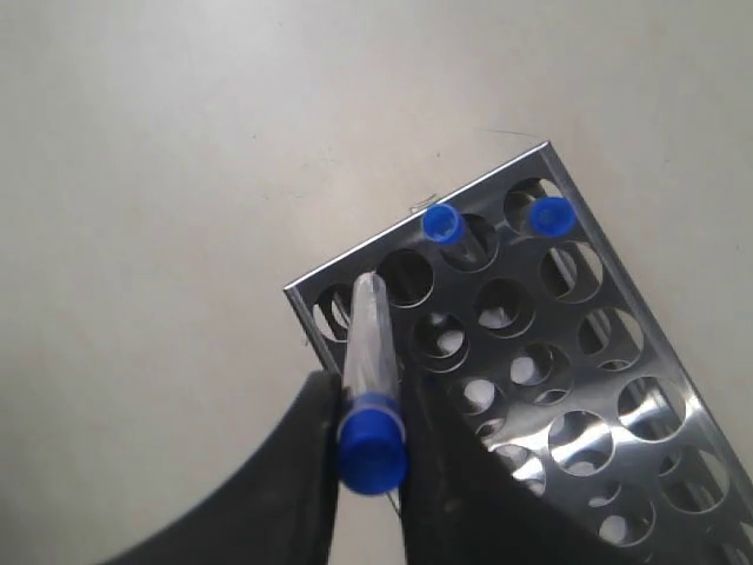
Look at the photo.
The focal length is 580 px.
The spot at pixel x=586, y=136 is zero centimetres above the table.
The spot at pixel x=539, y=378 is eight centimetres above the table.
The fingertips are seventeen centimetres off the table.
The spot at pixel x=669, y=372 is nine centimetres above the table.
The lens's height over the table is twenty-nine centimetres.
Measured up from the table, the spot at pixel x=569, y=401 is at nine centimetres.
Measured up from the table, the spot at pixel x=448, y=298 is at nine centimetres.
